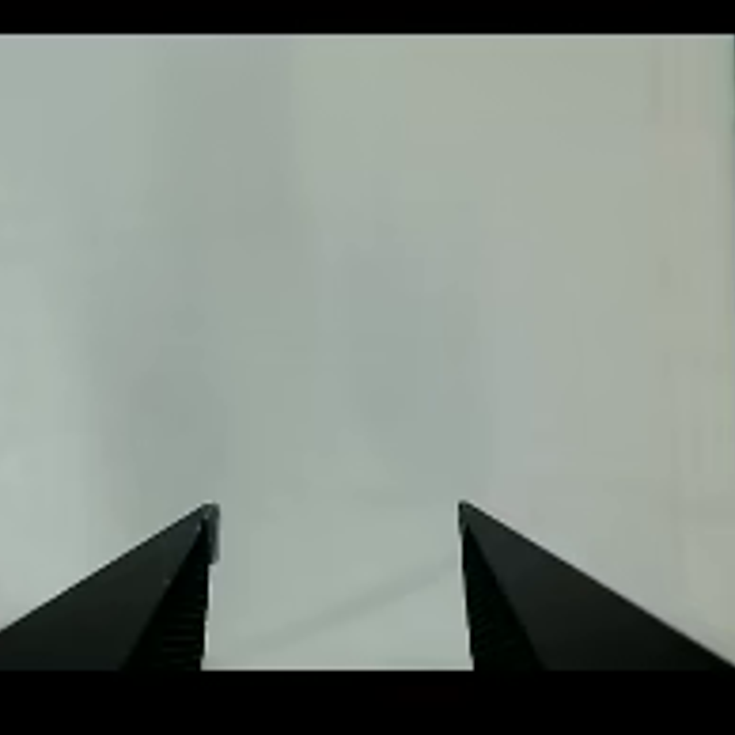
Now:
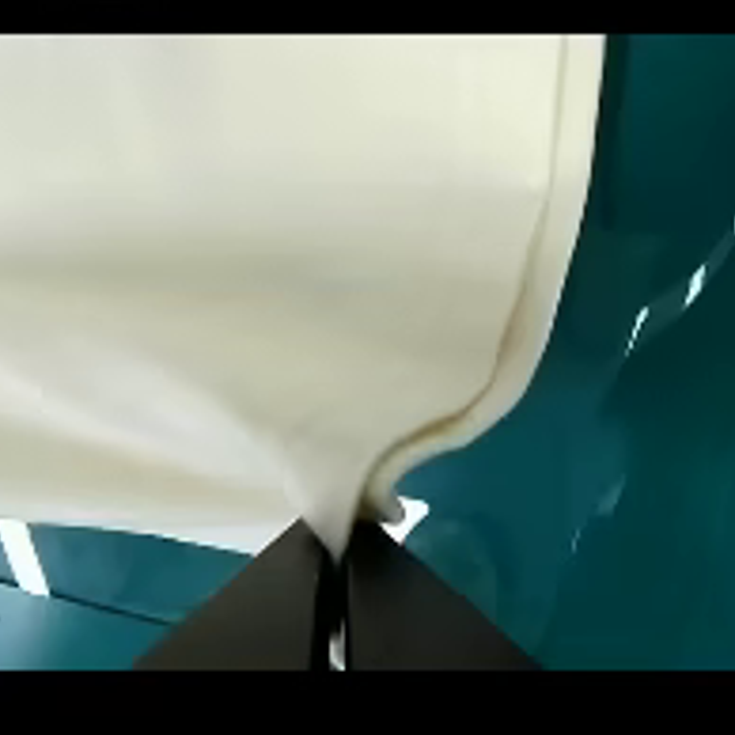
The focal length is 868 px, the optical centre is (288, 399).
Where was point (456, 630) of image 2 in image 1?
on the gripper
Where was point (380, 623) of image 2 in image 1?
on the gripper
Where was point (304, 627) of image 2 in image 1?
on the gripper
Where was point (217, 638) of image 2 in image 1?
on the gripper
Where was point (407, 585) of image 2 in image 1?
on the gripper
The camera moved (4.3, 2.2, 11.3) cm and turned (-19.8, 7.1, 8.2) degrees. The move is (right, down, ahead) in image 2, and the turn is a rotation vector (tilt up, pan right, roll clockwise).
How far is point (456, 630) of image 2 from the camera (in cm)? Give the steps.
Same point in image 1: it moves with the camera, so can't triangulate
Estimated depth ≈ 11.5 cm
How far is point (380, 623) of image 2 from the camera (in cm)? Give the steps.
Same point in image 1: it moves with the camera, so can't triangulate
Estimated depth ≈ 12.0 cm
